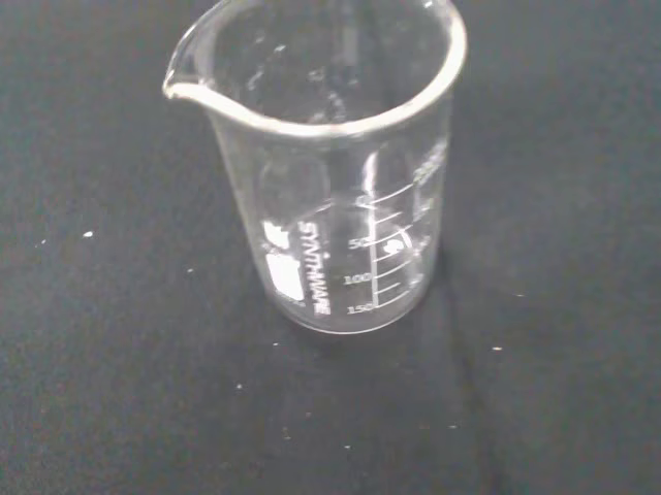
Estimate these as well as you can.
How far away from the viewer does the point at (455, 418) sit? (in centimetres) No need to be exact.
Close to 20 centimetres.

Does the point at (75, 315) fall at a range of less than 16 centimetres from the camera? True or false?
false

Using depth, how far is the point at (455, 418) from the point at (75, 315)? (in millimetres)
Looks like 136 millimetres.

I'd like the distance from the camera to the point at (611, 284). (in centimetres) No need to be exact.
I'd estimate 22 centimetres.

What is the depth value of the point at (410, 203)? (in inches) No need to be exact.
7 inches, roughly.

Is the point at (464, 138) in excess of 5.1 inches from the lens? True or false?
true

